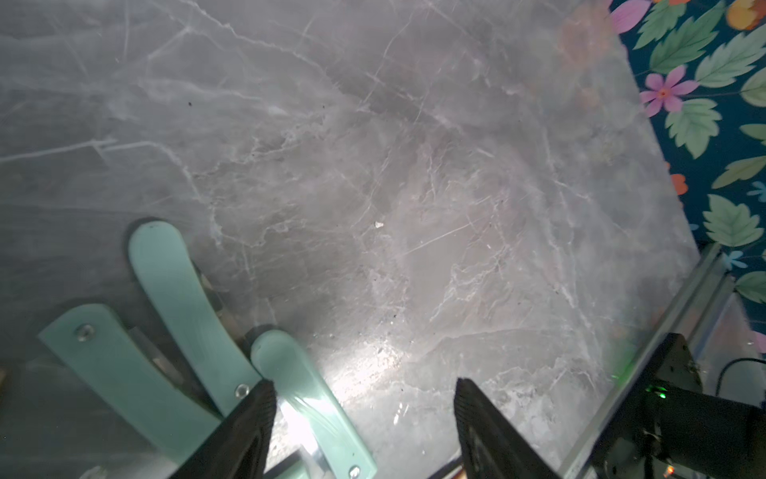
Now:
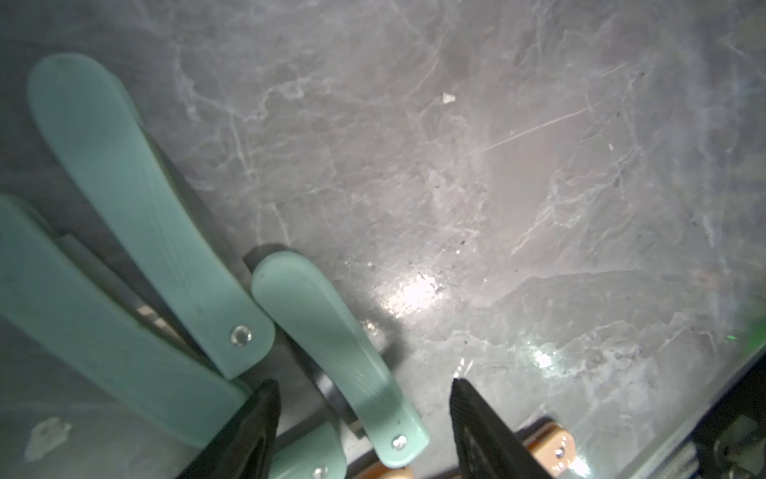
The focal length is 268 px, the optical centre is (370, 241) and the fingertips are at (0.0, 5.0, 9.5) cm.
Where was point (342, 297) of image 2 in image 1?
[312, 360]
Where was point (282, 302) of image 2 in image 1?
[271, 365]
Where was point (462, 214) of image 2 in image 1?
[393, 297]
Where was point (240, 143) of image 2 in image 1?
[247, 261]
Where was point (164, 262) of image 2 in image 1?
[197, 341]
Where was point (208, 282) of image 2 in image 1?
[223, 354]
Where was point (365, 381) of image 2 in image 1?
[329, 423]
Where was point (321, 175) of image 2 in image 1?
[298, 277]
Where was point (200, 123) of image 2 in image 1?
[223, 250]
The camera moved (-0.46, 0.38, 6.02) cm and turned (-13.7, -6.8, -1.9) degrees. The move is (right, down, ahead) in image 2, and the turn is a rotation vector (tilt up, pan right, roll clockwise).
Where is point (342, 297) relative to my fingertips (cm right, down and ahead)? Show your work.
Match in image 1: (312, 360)
Lens distortion: small, but non-square pixels can throw off triangulation
Estimated depth ≈ 10.5 cm
Right of the camera = (x - centre x) * depth / focal length = (342 - 370) * 10.5 / 268 = -1.1 cm
Down from the camera = (y - centre y) * depth / focal length = (297 - 241) * 10.5 / 268 = 2.2 cm
From the fingertips = (right, down, depth) - fingertips = (-1.1, 2.2, 10.5) - (0.0, 5.0, 9.5) = (-1.1, -2.8, 1.0) cm
Between the fingers? no
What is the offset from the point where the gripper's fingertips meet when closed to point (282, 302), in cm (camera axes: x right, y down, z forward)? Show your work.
Match in image 1: (271, 365)
Lens distortion: small
With the camera's turn undone = (271, 365) rotated by (13.7, 6.8, 1.9) degrees = (309, 288)
Disparity in x = 309 - 282 = 27 px
Pixels from centre = 309 - 370 = -61 px
Depth = (focal length * move right - pixels from centre * move ahead) / disparity = (268 * (-0.46) - (-61) * 6.02) / 27 = (-123.28 - (-367.22)) / 27 = 243.94 / 27 = 9.0 cm
Right of the camera ≈ -3.0 cm
Down from the camera ≈ 1.9 cm
From the fingertips = (right, down, depth) - fingertips = (-3.0, 1.9, 9.0) - (0.0, 5.0, 9.5) = (-3.0, -3.1, -0.5) cm
Between the fingers? no
